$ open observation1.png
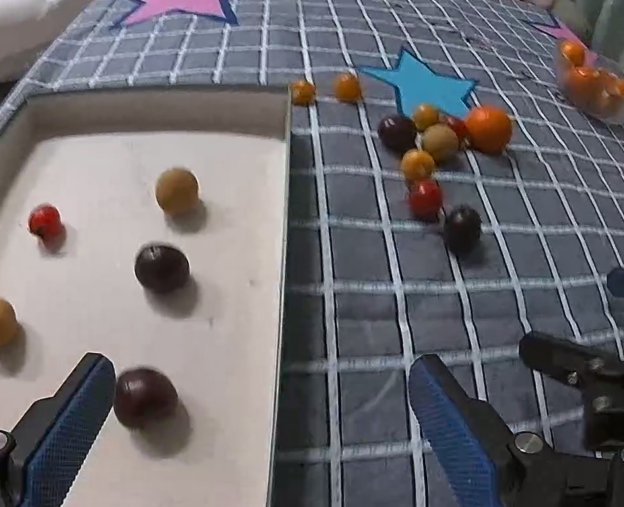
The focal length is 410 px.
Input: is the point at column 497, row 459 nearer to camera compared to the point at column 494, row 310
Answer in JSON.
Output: {"answer": true}
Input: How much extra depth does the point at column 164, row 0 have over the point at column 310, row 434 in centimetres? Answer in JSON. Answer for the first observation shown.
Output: {"answer_cm": 25.1}
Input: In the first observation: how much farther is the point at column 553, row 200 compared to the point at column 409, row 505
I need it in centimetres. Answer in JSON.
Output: {"answer_cm": 12.0}
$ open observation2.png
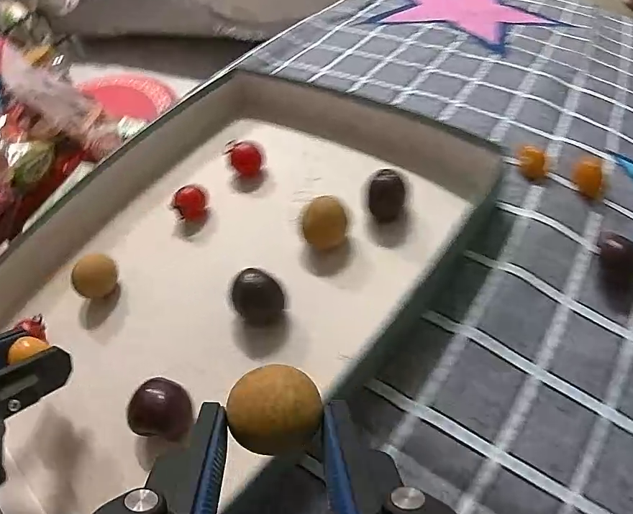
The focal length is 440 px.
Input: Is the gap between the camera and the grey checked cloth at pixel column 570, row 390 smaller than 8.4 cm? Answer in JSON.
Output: {"answer": false}
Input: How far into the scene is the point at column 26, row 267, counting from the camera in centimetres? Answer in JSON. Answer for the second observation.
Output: {"answer_cm": 23.7}
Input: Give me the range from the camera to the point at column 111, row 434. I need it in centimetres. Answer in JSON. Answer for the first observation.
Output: {"answer_cm": 15.5}
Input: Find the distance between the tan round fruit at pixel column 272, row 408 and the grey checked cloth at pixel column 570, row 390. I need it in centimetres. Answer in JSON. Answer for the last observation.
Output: {"answer_cm": 13.7}
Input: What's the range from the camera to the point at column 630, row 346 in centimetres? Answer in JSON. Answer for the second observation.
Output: {"answer_cm": 17.2}
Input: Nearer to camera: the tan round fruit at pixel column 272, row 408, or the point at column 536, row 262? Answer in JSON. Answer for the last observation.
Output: {"answer": "tan round fruit at pixel column 272, row 408"}
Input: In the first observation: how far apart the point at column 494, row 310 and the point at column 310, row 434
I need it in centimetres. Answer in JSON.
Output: {"answer_cm": 12.5}
